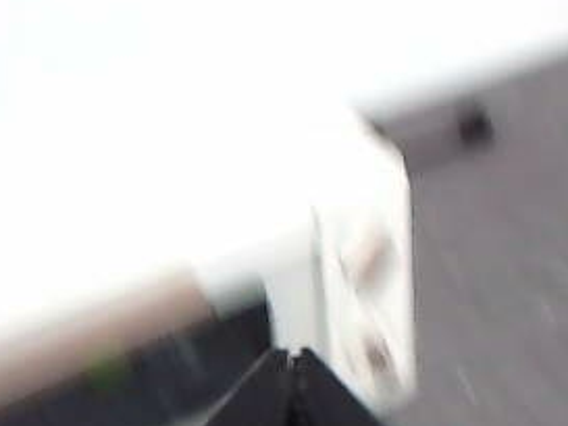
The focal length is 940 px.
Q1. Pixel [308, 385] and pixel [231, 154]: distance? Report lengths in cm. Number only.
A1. 47.7

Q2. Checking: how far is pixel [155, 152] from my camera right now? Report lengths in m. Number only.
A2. 0.603

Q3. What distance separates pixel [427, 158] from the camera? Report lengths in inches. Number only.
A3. 37.2

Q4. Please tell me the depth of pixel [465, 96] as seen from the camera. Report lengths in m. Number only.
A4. 1.041

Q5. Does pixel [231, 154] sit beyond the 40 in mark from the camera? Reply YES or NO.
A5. NO.

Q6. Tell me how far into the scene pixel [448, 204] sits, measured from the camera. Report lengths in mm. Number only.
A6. 878

